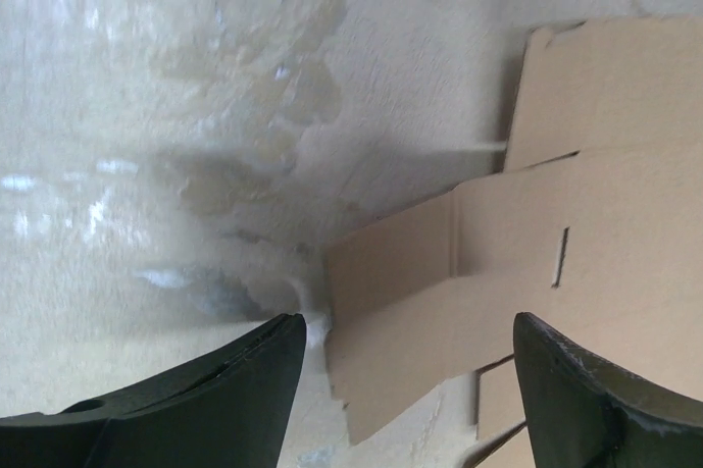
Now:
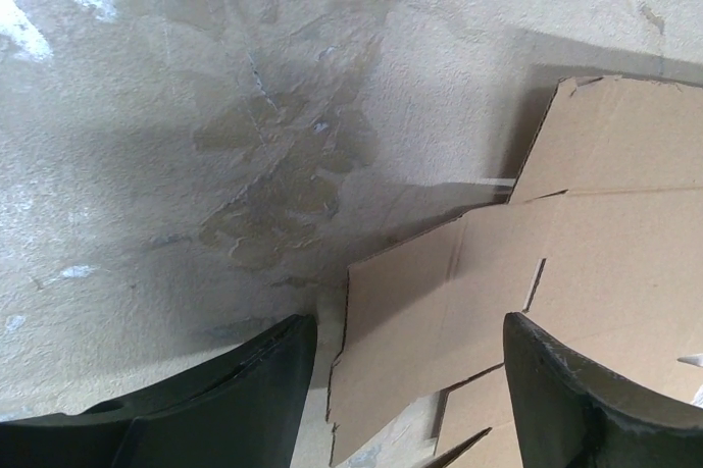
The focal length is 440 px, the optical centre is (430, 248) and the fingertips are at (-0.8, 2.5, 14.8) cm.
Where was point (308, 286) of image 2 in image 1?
[260, 243]
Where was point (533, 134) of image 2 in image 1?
[513, 92]
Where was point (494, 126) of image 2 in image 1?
[476, 87]
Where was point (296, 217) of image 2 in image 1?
[251, 165]
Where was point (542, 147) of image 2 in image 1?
[529, 106]
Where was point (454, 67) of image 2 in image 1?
[426, 30]
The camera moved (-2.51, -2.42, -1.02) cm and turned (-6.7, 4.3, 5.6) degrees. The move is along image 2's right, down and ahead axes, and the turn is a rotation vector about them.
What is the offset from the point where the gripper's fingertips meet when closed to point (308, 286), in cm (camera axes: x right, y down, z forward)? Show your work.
Same point in image 1: (260, 243)
Lens distortion: small
Corrected for the turn = (260, 243) rotated by (6.7, -4.3, -5.6) degrees = (217, 209)
Disparity in x = 217 - 308 = -91 px
Pixels from centre = 217 - 430 = -213 px
Depth = (focal length * move right - pixels from centre * move ahead) / disparity = (440 * (-2.51) - (-213) * (-1.02)) / (-91) = (-1104.4 - 217.26) / (-91) = -1321.66 / (-91) = 14.5 cm
Right of the camera = (x - centre x) * depth / focal length = (308 - 430) * 14.5 / 440 = -4.0 cm
Down from the camera = (y - centre y) * depth / focal length = (286 - 248) * 14.5 / 440 = 1.3 cm
Offset = (right, down, depth) - fingertips = (-4.0, 1.3, 14.5) - (-0.8, 2.5, 14.8) = (-3.2, -1.2, -0.3) cm
Between the fingers? maybe
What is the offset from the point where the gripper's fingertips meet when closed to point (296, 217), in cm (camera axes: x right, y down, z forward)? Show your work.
Same point in image 1: (251, 165)
Lens distortion: small
Corrected for the turn = (251, 165) rotated by (6.7, -4.3, -5.6) degrees = (195, 127)
Disparity in x = 195 - 296 = -101 px
Pixels from centre = 195 - 430 = -235 px
Depth = (focal length * move right - pixels from centre * move ahead) / disparity = (440 * (-2.51) - (-235) * (-1.02)) / (-101) = (-1104.4 - 239.7) / (-101) = -1344.1 / (-101) = 13.3 cm
Right of the camera = (x - centre x) * depth / focal length = (296 - 430) * 13.3 / 440 = -4.1 cm
Down from the camera = (y - centre y) * depth / focal length = (217 - 248) * 13.3 / 440 = -0.9 cm
Offset = (right, down, depth) - fingertips = (-4.1, -0.9, 13.3) - (-0.8, 2.5, 14.8) = (-3.3, -3.4, -1.5) cm
Between the fingers? no
